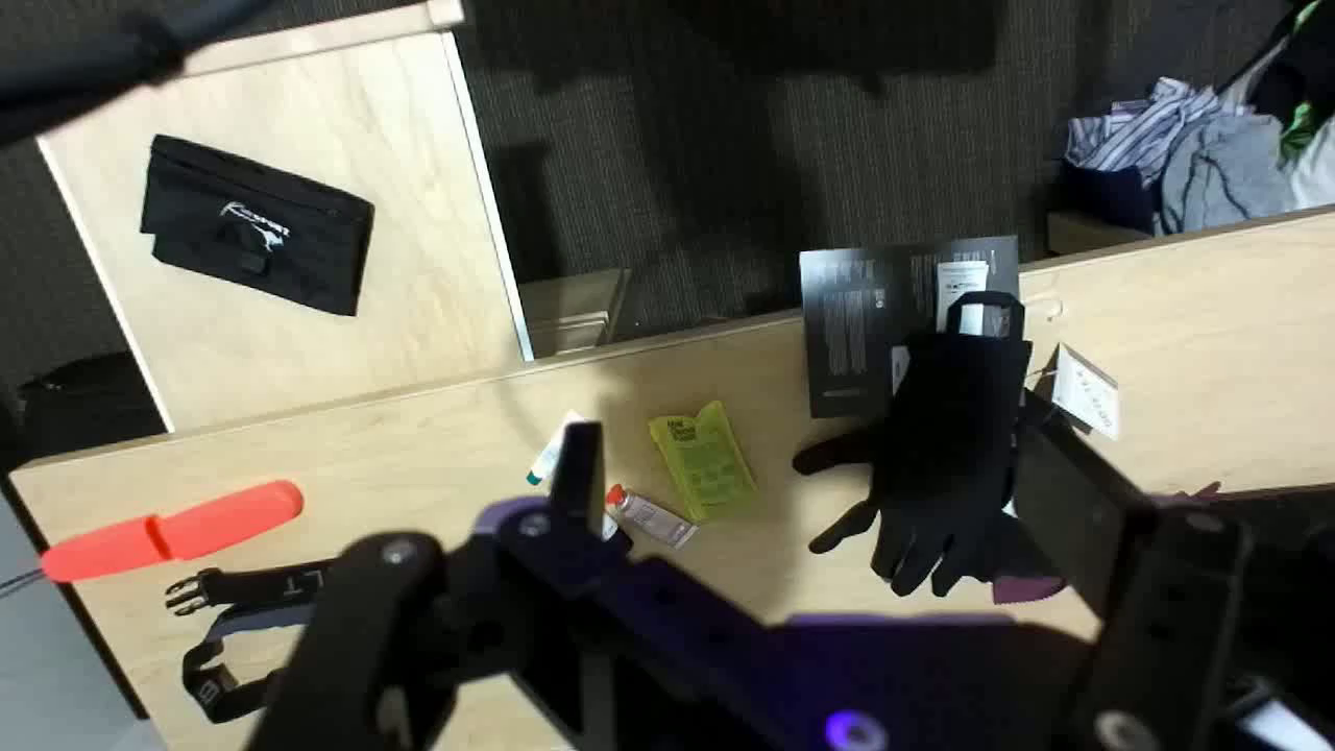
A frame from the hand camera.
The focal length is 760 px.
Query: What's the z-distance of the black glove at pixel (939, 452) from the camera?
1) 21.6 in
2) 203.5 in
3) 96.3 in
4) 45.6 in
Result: 1
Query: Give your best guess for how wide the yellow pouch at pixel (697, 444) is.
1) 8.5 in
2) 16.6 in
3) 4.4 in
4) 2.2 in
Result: 4
